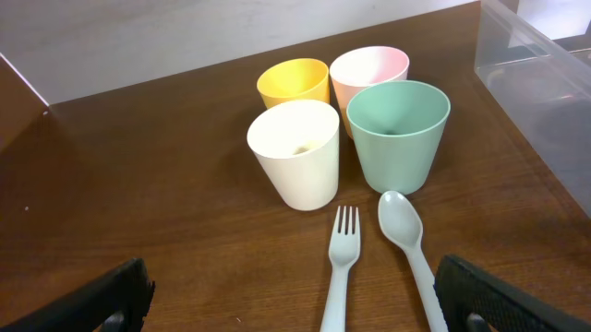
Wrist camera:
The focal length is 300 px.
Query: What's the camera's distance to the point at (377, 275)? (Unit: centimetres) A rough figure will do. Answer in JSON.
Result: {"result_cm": 23}
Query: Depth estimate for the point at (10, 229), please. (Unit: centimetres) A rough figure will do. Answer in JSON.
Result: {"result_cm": 37}
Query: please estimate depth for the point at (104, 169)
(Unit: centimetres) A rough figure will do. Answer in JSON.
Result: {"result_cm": 42}
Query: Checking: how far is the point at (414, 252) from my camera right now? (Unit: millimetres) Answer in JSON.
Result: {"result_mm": 225}
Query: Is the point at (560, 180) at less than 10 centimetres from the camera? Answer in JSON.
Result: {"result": false}
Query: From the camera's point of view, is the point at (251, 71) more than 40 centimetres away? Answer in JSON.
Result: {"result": true}
